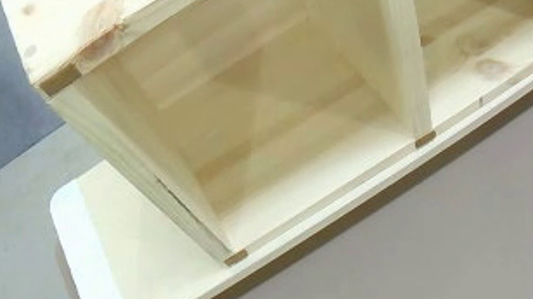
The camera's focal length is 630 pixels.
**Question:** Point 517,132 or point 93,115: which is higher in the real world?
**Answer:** point 93,115

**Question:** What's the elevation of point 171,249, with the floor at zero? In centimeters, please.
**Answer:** 5.7

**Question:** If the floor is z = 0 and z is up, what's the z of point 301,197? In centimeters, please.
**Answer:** 7.1

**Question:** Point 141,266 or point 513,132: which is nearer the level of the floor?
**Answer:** point 513,132

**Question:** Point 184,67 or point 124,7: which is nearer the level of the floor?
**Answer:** point 184,67

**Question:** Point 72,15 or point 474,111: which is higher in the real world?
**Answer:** point 72,15

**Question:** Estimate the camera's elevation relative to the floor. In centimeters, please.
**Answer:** 53.3

